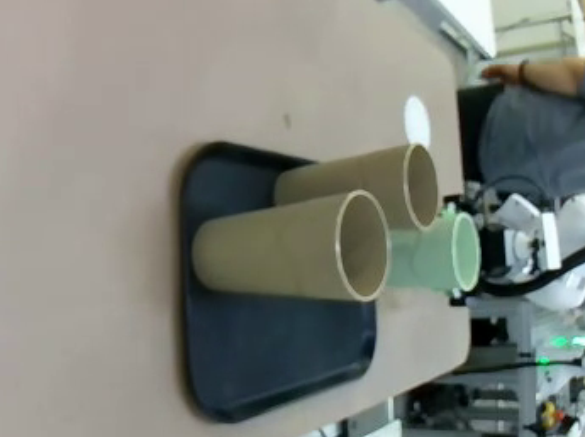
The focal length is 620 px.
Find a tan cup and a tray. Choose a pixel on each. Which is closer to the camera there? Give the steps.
Tan cup: at (321, 248), depth ≈ 45.3 cm
Tray: at (261, 353), depth ≈ 61.2 cm
Comparison: 45.3 < 61.2
Closer: tan cup
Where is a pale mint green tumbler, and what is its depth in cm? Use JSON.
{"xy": [438, 256], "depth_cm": 65.3}
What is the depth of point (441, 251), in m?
0.65
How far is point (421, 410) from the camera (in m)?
2.97
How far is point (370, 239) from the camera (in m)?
0.52
